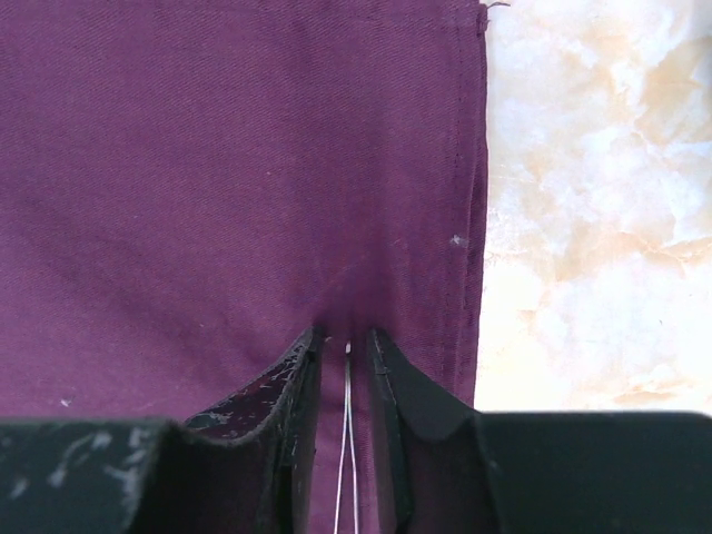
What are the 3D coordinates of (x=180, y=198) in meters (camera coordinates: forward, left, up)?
(0.140, 0.056, 0.023)

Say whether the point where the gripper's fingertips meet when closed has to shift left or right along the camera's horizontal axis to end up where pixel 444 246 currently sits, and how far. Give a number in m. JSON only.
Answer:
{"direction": "right", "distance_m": 0.033}

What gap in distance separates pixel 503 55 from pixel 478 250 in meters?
0.060

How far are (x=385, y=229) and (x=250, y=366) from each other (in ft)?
0.223

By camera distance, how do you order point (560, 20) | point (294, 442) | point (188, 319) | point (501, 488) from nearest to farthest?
point (501, 488) < point (294, 442) < point (560, 20) < point (188, 319)

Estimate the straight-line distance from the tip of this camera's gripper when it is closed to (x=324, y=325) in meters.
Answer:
0.007

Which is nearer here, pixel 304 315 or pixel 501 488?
pixel 501 488

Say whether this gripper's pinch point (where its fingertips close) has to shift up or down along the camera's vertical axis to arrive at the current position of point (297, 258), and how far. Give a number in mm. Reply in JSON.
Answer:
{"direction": "up", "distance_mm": 24}

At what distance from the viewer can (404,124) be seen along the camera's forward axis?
133 millimetres

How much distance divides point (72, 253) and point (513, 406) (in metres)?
0.164

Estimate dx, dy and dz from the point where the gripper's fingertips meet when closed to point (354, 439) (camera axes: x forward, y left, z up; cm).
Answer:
(1.3, -0.3, -4.3)

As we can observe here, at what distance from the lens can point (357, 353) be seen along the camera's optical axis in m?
0.152

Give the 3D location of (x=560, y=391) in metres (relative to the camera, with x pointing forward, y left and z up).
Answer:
(0.158, -0.075, -0.044)

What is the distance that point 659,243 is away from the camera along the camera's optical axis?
0.144 metres

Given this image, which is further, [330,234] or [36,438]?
[330,234]

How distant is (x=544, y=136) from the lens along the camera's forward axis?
0.135 metres

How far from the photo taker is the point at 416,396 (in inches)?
3.34

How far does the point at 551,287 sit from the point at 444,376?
0.048m

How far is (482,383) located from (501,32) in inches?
4.53

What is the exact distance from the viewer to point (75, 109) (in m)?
0.134

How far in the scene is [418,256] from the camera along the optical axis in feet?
0.470

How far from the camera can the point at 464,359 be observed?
153 mm

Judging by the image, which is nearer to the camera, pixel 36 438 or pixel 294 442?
pixel 36 438

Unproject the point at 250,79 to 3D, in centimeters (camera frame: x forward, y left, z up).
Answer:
(13.0, 3.2, 5.8)

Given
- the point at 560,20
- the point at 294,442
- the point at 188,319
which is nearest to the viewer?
the point at 294,442

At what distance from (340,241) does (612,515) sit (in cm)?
11.8

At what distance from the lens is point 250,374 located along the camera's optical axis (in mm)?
156
